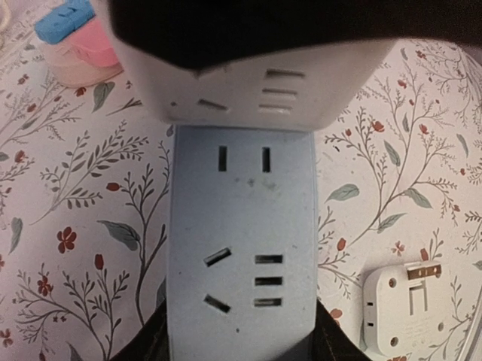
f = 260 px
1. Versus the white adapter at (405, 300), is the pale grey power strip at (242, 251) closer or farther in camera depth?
closer
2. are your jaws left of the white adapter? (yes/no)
yes
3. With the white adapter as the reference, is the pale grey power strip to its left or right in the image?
left
